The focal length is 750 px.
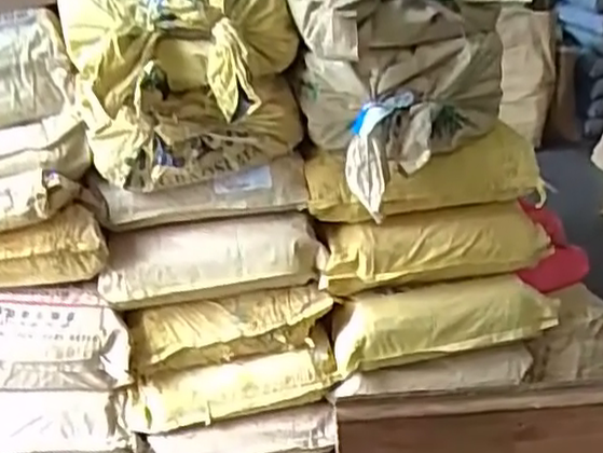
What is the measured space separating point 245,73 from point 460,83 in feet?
1.20

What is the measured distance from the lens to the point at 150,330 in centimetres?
138.2

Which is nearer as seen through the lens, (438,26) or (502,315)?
(438,26)

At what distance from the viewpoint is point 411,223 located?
4.561ft

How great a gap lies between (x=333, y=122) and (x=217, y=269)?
0.33 m

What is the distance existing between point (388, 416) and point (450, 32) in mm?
966

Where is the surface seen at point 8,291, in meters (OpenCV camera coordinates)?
(-0.514, 0.116, 1.325)

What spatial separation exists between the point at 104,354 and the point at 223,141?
443 millimetres

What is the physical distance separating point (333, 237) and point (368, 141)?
24.2cm

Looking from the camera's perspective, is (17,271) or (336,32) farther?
(17,271)

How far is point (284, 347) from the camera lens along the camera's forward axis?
4.704ft

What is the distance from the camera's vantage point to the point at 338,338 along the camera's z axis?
144.4cm

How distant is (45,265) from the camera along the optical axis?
1289 mm

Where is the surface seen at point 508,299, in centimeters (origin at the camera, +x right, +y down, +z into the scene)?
(39.6, 14.0, 142.2)

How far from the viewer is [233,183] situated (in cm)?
133.9

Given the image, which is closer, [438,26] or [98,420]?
[438,26]

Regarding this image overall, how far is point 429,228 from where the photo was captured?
4.570ft

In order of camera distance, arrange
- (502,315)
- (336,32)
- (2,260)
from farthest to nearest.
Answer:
(502,315)
(2,260)
(336,32)

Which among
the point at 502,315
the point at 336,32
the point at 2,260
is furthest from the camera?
the point at 502,315

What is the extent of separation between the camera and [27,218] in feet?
4.09

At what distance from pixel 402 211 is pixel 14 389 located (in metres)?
0.79

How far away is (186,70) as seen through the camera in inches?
47.31

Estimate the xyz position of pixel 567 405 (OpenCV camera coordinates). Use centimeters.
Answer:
(16.0, 10.7, 43.9)
